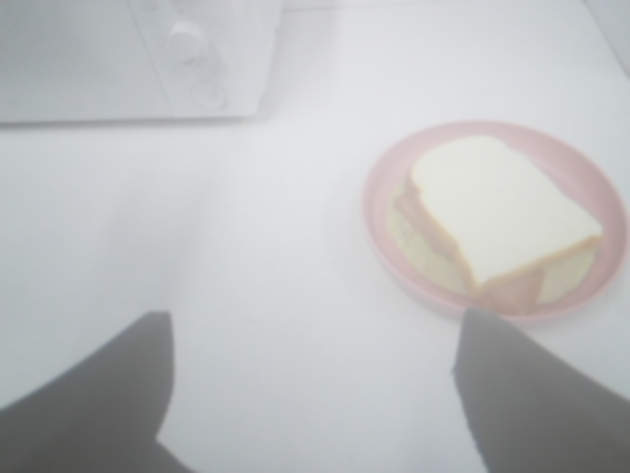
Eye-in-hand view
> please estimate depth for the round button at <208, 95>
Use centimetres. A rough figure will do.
Looks like 51 cm.
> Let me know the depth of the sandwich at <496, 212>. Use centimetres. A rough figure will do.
Roughly 37 cm.
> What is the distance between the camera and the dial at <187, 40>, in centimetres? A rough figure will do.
About 44 cm.
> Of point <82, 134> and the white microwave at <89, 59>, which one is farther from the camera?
Point <82, 134> is farther.
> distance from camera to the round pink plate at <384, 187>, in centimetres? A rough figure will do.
About 45 cm.
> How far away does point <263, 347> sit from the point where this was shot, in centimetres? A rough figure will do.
I'd estimate 38 cm.
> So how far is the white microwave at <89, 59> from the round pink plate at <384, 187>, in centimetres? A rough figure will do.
Straight line: 31 cm.
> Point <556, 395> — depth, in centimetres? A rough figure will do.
The camera is 8 cm from point <556, 395>.
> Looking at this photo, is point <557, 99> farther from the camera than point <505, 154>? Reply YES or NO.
YES
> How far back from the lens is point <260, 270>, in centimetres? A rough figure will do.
It's roughly 42 cm from the lens.
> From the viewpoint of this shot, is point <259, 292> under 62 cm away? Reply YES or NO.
YES
